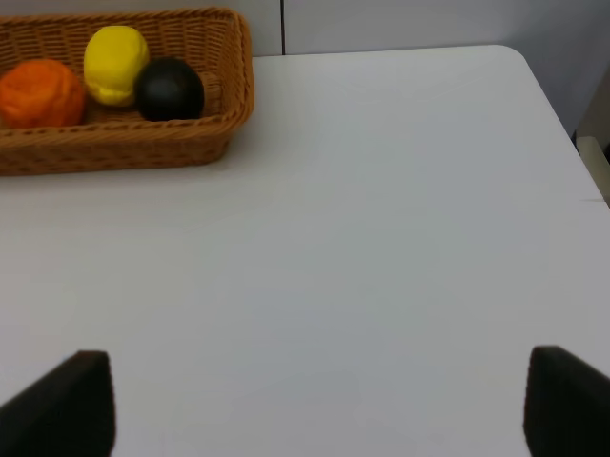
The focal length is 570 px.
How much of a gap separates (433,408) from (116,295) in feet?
0.797

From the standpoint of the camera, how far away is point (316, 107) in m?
0.593

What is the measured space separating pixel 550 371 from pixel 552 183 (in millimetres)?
450

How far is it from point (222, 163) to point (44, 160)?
5.98 inches

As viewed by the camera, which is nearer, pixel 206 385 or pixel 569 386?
pixel 569 386

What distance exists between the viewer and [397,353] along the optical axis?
0.402m

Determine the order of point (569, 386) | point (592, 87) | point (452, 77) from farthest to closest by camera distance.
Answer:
point (592, 87) > point (452, 77) > point (569, 386)

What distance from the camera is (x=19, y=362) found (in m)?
0.400

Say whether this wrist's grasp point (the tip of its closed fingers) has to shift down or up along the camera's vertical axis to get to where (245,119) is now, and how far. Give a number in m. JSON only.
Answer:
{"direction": "up", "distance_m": 0.125}

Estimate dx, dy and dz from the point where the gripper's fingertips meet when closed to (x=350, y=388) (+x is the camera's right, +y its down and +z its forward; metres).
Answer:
(0.026, 0.074, 0.264)

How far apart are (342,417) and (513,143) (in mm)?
325

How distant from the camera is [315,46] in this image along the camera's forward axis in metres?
0.649

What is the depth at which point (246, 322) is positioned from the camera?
0.419 metres

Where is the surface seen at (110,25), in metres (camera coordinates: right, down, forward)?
(-0.194, -0.208, 0.581)

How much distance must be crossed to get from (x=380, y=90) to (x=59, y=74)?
1.029ft

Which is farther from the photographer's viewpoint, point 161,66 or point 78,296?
point 161,66

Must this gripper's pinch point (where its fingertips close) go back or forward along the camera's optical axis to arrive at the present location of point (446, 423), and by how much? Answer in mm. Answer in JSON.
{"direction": "forward", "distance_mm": 249}

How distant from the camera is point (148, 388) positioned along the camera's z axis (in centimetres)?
38.6

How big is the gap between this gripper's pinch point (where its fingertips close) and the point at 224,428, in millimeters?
270

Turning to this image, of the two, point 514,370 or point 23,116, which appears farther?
point 23,116

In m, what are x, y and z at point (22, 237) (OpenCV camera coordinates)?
(-0.231, 0.004, 0.476)

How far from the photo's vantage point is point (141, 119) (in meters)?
0.551

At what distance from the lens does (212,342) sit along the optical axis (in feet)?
1.341

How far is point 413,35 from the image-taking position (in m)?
0.650

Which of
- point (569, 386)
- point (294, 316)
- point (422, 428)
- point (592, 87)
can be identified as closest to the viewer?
point (569, 386)

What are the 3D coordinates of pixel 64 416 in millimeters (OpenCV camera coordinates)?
(-41, 31, 98)

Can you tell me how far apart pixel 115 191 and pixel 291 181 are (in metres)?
0.156
